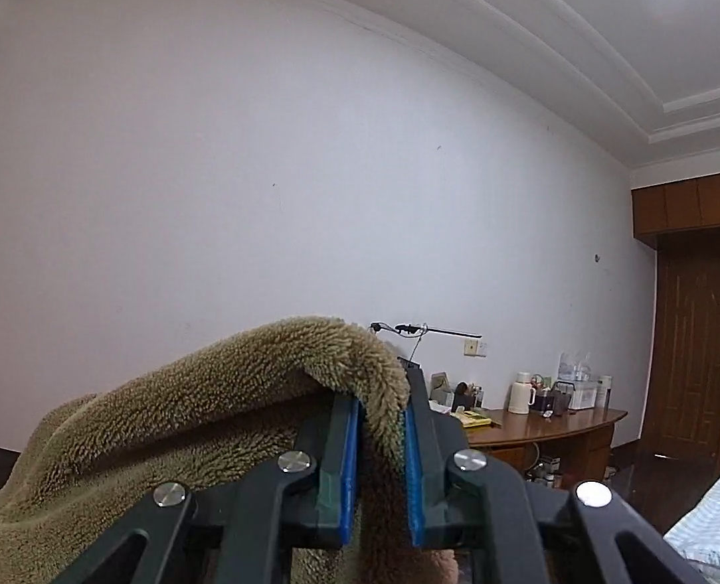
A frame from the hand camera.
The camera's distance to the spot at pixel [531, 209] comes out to 2.3 metres.
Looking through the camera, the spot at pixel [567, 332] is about 2.4 metres away.
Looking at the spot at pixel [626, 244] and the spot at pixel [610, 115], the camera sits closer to the spot at pixel [610, 115].
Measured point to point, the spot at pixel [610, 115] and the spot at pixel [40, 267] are 3.3 metres apart.
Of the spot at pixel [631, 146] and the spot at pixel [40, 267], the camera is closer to the spot at pixel [40, 267].
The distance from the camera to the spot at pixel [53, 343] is 1.2 metres.
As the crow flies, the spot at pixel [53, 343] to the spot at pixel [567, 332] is 2.8 metres.
